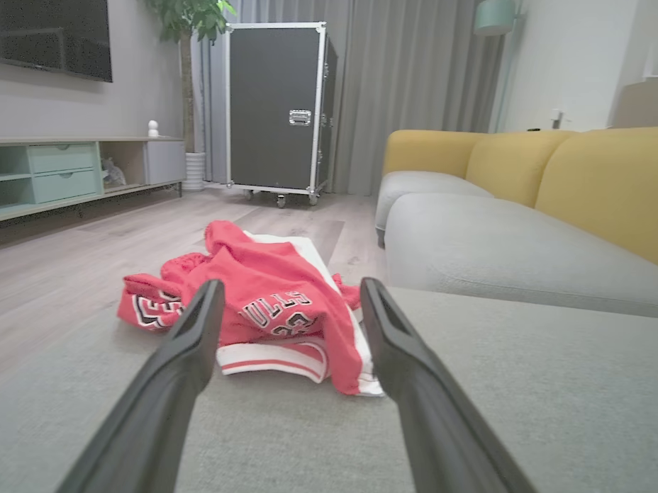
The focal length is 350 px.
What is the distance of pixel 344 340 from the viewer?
0.267 m

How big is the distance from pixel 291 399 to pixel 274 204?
2.715 m

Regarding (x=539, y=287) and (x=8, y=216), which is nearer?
(x=539, y=287)

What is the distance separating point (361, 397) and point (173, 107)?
3.593 metres

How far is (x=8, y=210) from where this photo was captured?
1468 millimetres

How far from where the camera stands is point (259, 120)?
2618 millimetres

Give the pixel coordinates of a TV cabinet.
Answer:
(6, 176)

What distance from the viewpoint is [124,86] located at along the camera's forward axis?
8.308ft

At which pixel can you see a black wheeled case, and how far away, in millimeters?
(275, 105), 2576 millimeters

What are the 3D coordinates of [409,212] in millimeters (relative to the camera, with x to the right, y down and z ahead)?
(288, -123, 1301)

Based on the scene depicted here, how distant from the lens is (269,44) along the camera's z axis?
97.05 inches

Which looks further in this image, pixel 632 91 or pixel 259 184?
pixel 259 184

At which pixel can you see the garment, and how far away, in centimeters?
(268, 302), 26.6 centimeters

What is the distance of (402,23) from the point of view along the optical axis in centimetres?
336.4

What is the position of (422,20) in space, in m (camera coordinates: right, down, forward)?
(0.852, -2.088, 3.342)

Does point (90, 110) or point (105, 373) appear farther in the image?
point (90, 110)

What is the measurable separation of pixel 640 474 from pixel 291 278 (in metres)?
0.273

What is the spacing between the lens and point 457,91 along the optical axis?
3.467m

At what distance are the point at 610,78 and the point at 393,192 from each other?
110.2cm

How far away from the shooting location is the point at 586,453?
237 millimetres
